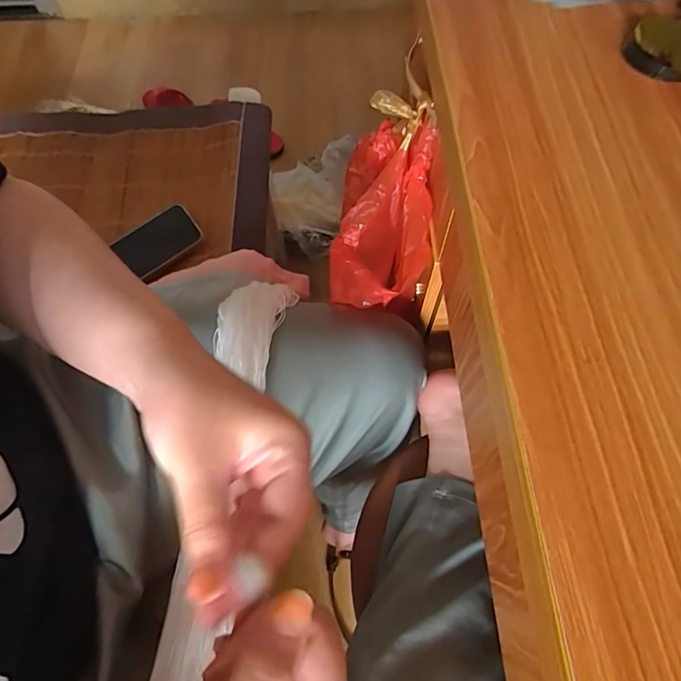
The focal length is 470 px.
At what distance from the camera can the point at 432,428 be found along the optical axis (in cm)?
44.1

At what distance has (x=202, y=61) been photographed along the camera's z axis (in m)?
1.651

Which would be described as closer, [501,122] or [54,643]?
[501,122]

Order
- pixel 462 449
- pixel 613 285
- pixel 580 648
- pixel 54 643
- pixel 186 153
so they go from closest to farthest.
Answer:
pixel 580 648 < pixel 613 285 < pixel 54 643 < pixel 462 449 < pixel 186 153

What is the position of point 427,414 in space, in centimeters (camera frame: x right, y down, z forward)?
(8.3, 7.1, 45.4)

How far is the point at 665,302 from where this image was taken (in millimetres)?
189

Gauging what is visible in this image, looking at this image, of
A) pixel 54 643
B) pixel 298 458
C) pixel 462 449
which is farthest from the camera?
pixel 462 449

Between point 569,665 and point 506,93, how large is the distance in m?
0.243

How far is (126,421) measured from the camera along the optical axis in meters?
0.352

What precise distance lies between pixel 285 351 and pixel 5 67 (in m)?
1.884

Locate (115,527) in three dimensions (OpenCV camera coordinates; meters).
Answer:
(-0.155, 0.129, 0.325)

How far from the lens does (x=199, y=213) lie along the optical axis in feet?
2.087

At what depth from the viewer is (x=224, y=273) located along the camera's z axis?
0.528 m

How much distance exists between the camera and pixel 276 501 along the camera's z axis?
213mm

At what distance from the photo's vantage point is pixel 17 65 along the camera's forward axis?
5.320ft

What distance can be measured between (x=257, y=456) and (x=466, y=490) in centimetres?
23.6

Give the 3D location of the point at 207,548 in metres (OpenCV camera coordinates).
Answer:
(-0.055, 0.086, 0.195)

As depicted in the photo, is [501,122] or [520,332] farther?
[501,122]

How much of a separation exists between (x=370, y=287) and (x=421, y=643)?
0.851 ft

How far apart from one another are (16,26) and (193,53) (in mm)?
564

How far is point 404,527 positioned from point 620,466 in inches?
10.34

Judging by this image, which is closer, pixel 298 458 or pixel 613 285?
pixel 613 285

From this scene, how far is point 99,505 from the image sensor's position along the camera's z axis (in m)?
0.323
